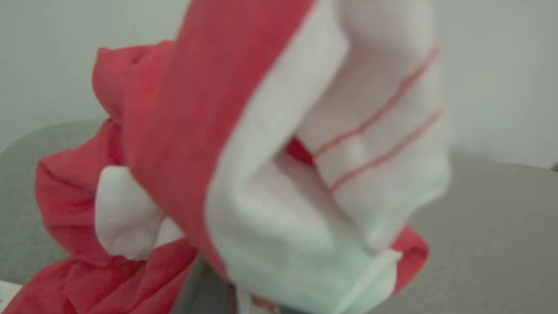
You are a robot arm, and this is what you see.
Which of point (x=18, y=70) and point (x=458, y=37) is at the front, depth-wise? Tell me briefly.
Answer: I'd say point (x=18, y=70).
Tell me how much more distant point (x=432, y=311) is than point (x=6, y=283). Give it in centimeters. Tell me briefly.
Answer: I'd say 9.3 cm.
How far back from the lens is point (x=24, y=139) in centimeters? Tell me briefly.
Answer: That's 25.8 cm.
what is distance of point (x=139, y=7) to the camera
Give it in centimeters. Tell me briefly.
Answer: I'd say 32.8 cm.
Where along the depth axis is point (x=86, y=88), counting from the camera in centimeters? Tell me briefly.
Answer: Estimated at 37.5 cm.
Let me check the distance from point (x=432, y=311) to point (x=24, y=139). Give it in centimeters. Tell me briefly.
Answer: Roughly 40.8 cm.
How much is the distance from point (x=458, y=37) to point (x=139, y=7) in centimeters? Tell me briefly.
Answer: Somewhere around 49.0 cm.
